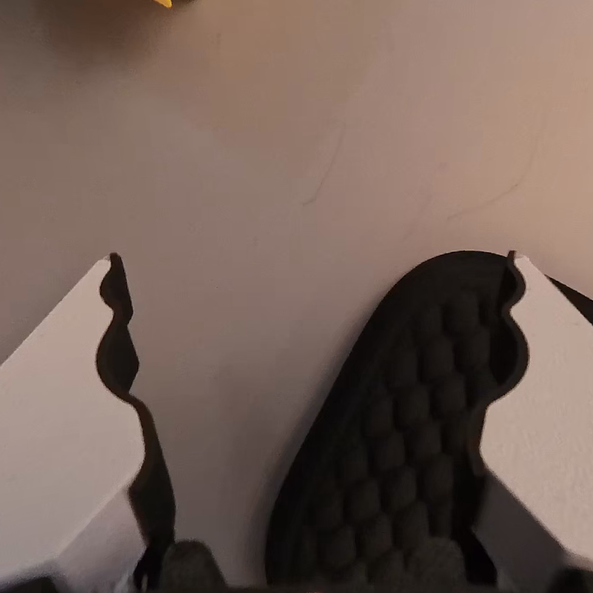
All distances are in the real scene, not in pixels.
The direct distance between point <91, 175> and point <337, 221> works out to 11.4 centimeters.
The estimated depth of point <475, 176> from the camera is 21.8 centimeters.
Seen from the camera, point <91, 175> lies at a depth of 22.8 centimeters.
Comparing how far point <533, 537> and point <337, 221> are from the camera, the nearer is point <533, 537>.
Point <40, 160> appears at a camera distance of 22.9 centimeters.
